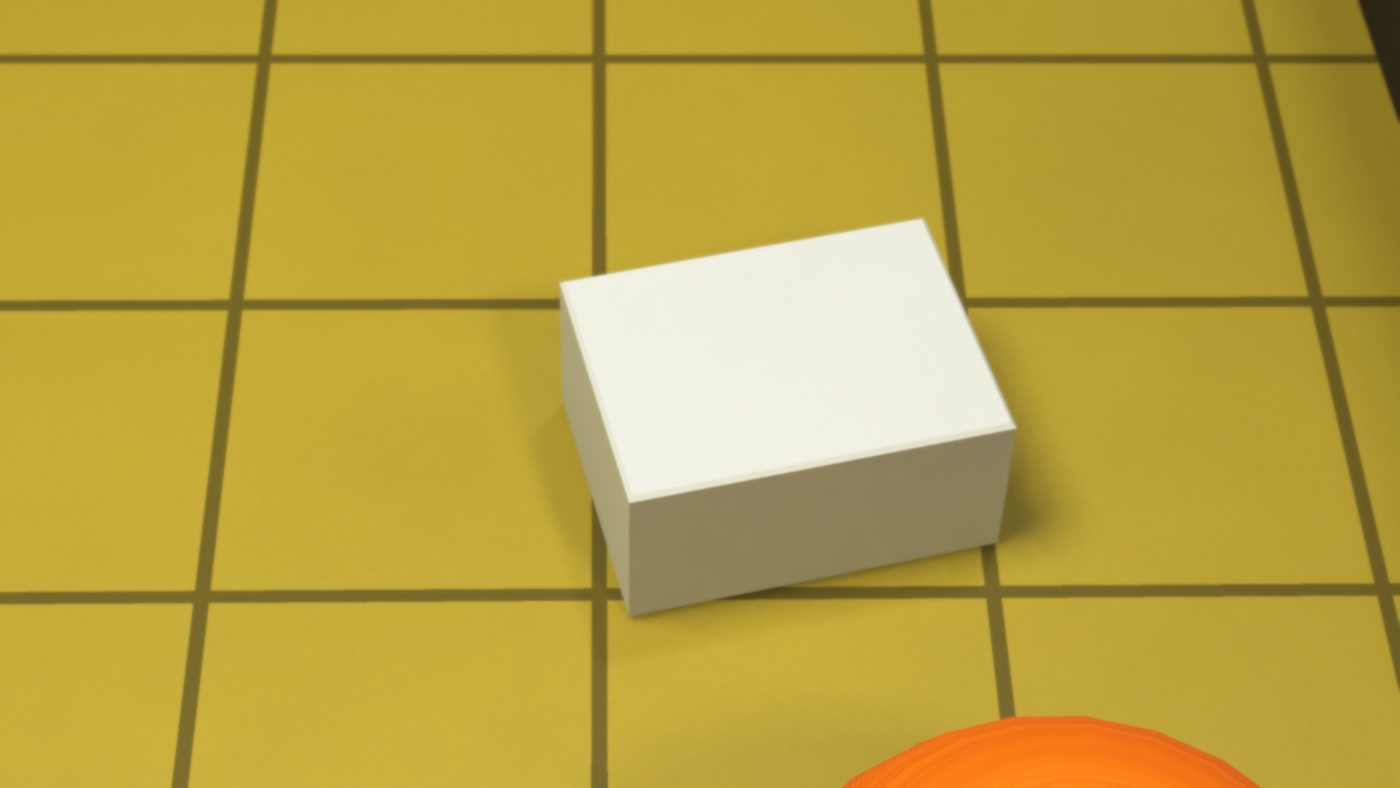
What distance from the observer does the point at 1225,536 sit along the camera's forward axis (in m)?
0.348

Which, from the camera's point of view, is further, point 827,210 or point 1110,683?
point 827,210

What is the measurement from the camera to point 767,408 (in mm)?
330

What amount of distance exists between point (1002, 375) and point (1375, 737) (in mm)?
69

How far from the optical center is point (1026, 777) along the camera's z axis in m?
0.255

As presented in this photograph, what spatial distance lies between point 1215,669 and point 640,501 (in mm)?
74

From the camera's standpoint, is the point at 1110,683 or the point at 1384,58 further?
the point at 1384,58

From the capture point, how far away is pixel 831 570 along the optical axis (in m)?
0.341

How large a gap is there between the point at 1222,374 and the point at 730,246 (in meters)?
0.068

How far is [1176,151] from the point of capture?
39.4cm

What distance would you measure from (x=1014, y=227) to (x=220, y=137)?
0.368ft

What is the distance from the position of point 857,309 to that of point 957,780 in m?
0.096

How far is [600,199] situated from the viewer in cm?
38.5

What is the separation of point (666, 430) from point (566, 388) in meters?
0.031

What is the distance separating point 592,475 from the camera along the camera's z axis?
346 mm

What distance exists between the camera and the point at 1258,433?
0.359 m

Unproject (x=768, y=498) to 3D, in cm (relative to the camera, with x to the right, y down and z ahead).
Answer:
(0.8, 1.2, 32.7)

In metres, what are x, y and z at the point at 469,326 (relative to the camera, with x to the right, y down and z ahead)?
(-0.031, -0.009, 0.369)

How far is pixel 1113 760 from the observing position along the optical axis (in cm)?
25.8

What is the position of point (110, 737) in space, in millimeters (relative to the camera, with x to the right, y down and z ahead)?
(-69, 40, 325)
